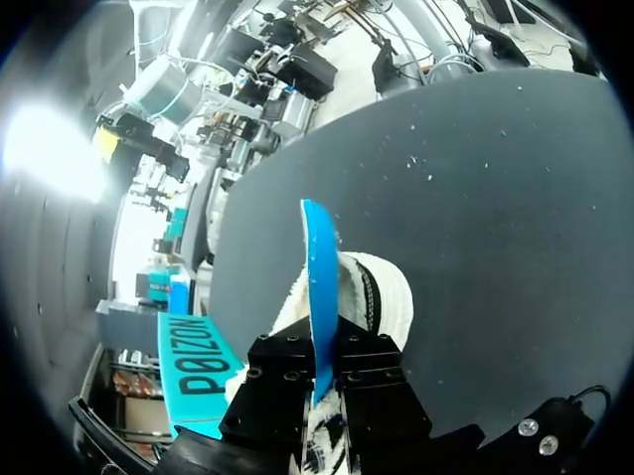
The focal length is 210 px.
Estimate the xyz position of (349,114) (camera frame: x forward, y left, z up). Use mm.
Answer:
(242, -41, 163)

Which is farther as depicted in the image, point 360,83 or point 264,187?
point 360,83

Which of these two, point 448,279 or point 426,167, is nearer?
point 448,279

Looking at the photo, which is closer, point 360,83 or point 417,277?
point 417,277

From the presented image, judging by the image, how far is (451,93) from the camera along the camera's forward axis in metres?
0.13

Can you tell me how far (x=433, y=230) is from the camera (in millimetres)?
137

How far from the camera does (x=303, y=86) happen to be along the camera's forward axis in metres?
1.69

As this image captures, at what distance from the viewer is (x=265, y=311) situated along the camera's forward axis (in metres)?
0.28

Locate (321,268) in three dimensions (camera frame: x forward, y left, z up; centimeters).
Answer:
(8.4, -0.2, -1.3)

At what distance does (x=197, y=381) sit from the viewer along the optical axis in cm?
21.9

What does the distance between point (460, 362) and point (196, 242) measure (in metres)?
1.20

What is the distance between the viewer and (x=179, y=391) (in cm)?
17.9

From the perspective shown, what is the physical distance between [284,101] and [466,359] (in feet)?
6.89

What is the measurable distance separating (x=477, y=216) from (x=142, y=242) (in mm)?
5456

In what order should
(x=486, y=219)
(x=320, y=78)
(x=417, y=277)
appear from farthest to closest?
(x=320, y=78) → (x=417, y=277) → (x=486, y=219)

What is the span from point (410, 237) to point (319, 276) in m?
0.10

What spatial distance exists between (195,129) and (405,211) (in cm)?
406.2

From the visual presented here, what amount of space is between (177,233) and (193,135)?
75.51 inches

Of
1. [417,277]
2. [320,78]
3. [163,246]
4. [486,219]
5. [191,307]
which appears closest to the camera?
[486,219]

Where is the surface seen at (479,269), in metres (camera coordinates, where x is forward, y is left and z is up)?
(0.105, -0.105, -0.020)

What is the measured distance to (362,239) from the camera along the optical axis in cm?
18.6

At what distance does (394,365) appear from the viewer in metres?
0.07

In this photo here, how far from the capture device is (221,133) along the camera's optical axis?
10.665 feet
